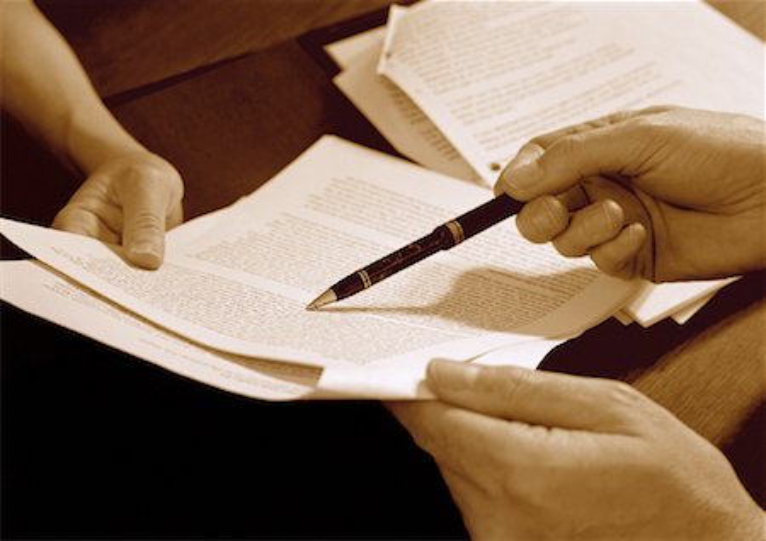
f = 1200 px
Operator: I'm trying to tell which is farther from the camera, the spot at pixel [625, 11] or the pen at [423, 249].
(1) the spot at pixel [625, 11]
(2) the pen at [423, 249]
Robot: 1
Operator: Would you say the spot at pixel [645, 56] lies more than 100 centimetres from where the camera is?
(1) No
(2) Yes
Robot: 1
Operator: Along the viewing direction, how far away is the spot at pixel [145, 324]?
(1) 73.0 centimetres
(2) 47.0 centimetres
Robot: 2
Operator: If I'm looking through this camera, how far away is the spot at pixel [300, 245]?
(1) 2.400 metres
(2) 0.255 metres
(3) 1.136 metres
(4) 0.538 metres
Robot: 4
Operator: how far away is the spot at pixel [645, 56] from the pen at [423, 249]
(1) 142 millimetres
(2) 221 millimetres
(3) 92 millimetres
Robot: 2
